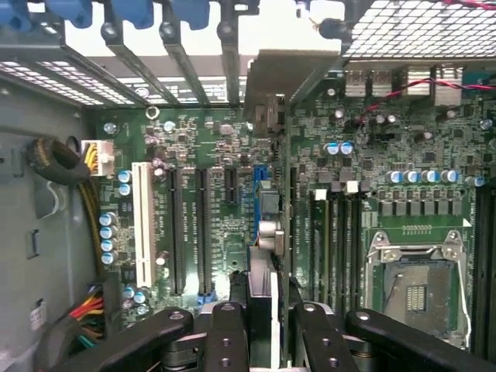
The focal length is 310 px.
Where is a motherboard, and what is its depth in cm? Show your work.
Pixel: (384, 178)
Endpoints: (101, 205), (474, 220)
Size in the image = √((474 − 101)² + (220 − 205)²) = 373 px
Actual size ≈ 27.4 cm
Depth = focal length × actual size / size in the image = 310 × 27.4 / 373 = 22.8 cm
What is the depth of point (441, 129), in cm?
22.0
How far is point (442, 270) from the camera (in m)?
0.224
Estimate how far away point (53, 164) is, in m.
0.155
